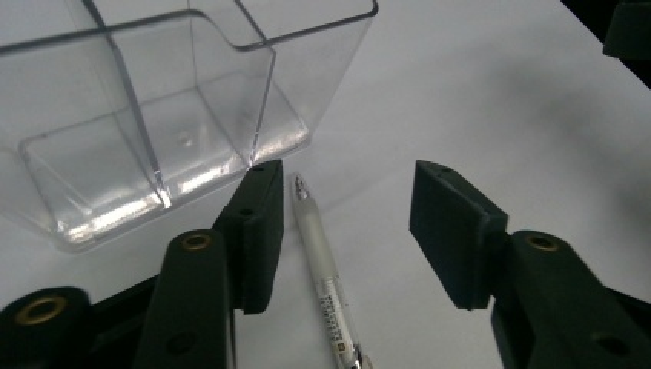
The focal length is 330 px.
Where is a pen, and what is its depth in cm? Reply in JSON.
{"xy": [323, 265], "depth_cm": 15.5}
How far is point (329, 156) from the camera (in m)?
0.187
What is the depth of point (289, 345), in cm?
14.2
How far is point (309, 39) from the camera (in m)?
0.104
